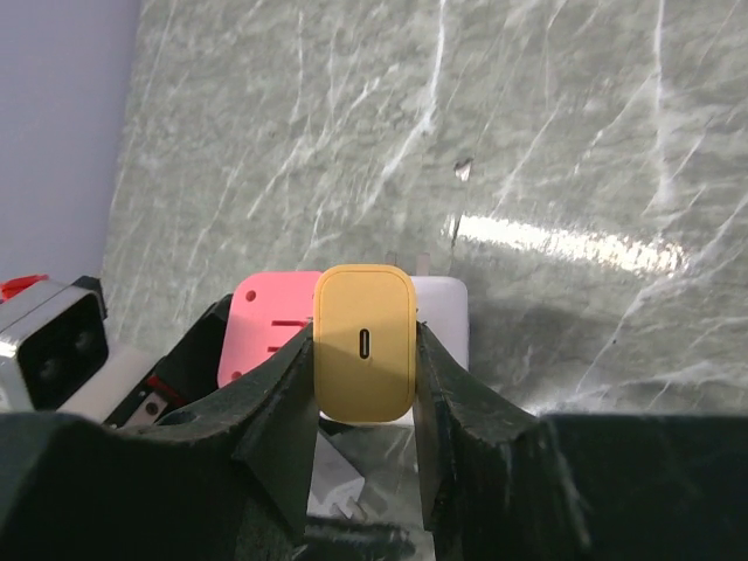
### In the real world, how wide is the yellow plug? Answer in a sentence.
To fit around the yellow plug, the fingers should spread 2.7 cm.

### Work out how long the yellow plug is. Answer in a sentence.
End to end, the yellow plug spans about 4.4 cm.

